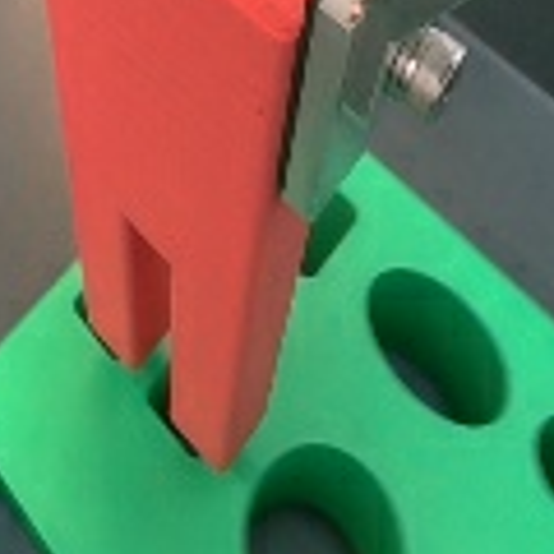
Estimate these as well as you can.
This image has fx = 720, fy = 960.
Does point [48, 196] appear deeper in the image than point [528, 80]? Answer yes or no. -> No
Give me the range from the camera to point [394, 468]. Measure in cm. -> 26.4
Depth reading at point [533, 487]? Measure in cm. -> 26.9
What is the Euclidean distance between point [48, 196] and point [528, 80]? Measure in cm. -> 26.0
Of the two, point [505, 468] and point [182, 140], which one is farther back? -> point [505, 468]
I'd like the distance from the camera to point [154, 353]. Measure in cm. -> 26.6
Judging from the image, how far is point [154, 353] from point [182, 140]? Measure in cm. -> 13.6
